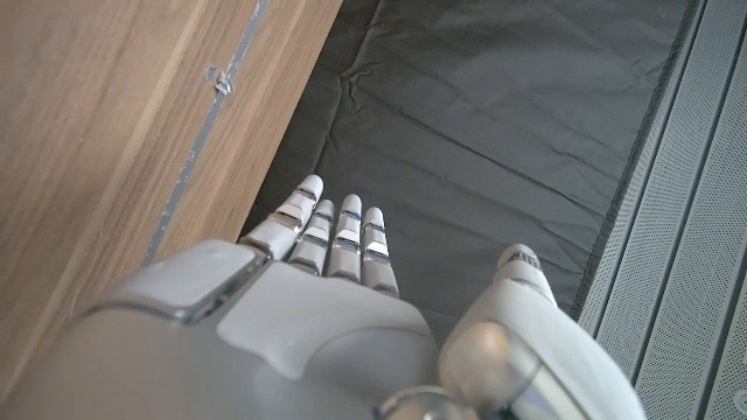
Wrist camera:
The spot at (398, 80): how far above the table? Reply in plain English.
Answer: Relative to the table, the height of the spot at (398, 80) is 17.4 centimetres.
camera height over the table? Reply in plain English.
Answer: The camera is 16.7 centimetres above the table.
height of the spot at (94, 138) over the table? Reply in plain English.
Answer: Measured up from the table, the spot at (94, 138) is at 0.0 centimetres.
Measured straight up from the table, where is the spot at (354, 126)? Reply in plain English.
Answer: The spot at (354, 126) is 12.5 centimetres above the table.
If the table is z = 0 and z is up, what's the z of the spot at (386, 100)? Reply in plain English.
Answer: Measured up from the table, the spot at (386, 100) is at 16.8 centimetres.
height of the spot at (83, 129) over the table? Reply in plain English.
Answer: Measured up from the table, the spot at (83, 129) is at 0.0 centimetres.
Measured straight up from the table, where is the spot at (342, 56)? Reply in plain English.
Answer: Measured up from the table, the spot at (342, 56) is at 4.5 centimetres.
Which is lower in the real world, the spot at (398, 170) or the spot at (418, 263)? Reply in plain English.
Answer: The one that's lower is the spot at (398, 170).
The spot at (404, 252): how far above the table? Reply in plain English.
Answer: Relative to the table, the height of the spot at (404, 252) is 33.6 centimetres.
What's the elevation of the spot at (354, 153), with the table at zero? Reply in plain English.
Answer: The spot at (354, 153) is 14.7 centimetres above the table.
